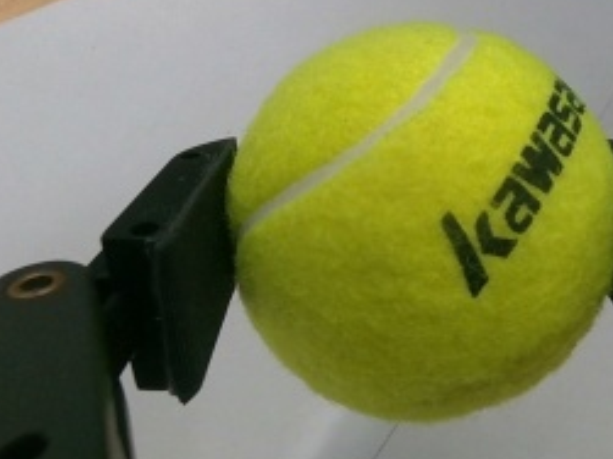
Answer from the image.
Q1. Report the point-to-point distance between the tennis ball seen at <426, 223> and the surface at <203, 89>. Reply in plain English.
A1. As the crow flies, the tennis ball seen at <426, 223> to the surface at <203, 89> is 24.7 cm.

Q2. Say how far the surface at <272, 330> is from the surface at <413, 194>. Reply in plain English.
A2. A string stretched from the surface at <272, 330> to the surface at <413, 194> would measure 3.5 cm.

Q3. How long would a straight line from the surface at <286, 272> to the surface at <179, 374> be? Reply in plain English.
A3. A straight line from the surface at <286, 272> to the surface at <179, 374> would be 2.3 cm long.

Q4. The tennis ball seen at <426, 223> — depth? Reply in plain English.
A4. In this image, the depth of the tennis ball seen at <426, 223> is roughly 7.3 cm.

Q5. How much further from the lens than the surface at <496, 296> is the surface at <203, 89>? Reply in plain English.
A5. The surface at <203, 89> sits deeper in the scene than the surface at <496, 296>, by 22.4 cm.

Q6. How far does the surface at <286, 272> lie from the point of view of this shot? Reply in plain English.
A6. The range from the camera to the surface at <286, 272> is 8.3 cm.

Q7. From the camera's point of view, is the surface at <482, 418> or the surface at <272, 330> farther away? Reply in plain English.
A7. Of the surface at <272, 330> and the surface at <482, 418>, the one sitting further away is the surface at <482, 418>.

